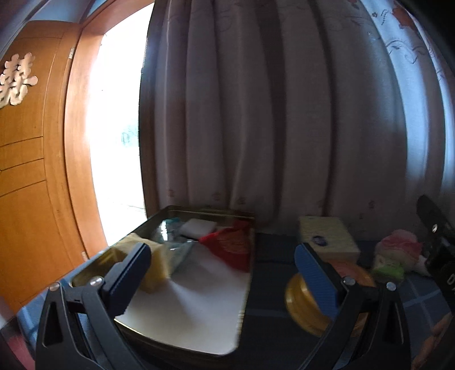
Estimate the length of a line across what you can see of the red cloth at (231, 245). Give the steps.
True size: about 7.4 cm
Edges: (201, 244), (251, 246)
Apparent size = sqrt((251 - 201)^2 + (246 - 244)^2) = 50 px
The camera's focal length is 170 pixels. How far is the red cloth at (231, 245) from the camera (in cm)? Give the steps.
Depth = focal length * true size / apparent size = 170 * 7.4 / 50 = 25.2 cm
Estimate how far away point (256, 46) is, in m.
0.223
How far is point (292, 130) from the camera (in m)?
0.271
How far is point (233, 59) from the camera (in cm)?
26.0
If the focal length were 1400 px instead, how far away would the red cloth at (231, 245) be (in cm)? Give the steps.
Depth = focal length * true size / apparent size = 1400 * 7.4 / 50 = 207.2 cm
